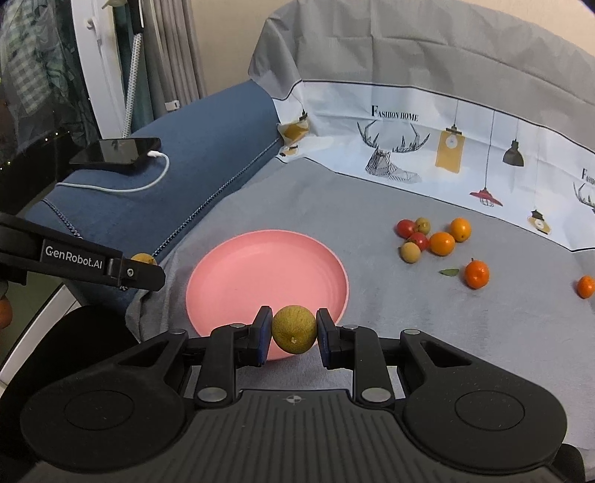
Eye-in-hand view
camera-to-spot at pixel <333, 428> distance:
4.7 centimetres.
camera-to-spot at pixel <84, 129> distance:
134.9 centimetres.
camera-to-spot at pixel <122, 203> distance:
30.1 centimetres.
